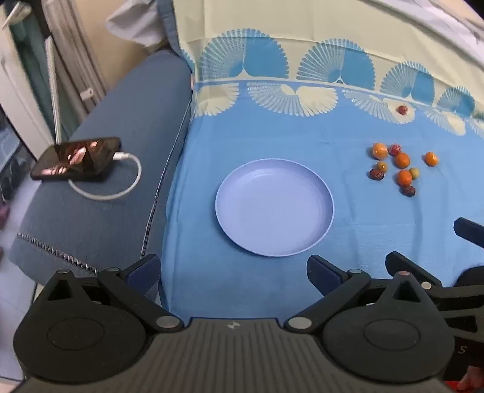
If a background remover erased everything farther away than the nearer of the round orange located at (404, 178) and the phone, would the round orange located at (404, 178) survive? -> no
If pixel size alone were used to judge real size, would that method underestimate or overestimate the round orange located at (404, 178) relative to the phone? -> underestimate
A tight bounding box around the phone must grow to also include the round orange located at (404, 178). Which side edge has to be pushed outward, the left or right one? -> right
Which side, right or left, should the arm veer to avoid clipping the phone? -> right
